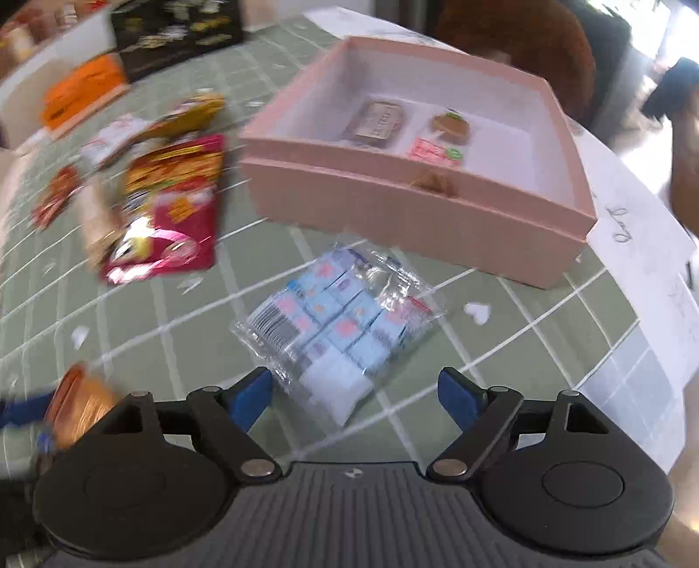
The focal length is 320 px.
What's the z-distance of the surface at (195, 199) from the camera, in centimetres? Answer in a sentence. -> Looking through the camera, the surface at (195, 199) is about 20.4 cm away.
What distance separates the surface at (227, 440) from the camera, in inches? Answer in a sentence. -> The distance between the lens and the surface at (227, 440) is 2.5 in.
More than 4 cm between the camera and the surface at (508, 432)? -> yep
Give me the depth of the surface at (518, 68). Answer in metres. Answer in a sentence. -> The camera sees the surface at (518, 68) at a depth of 0.625 m.
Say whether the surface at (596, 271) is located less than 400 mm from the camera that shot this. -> yep
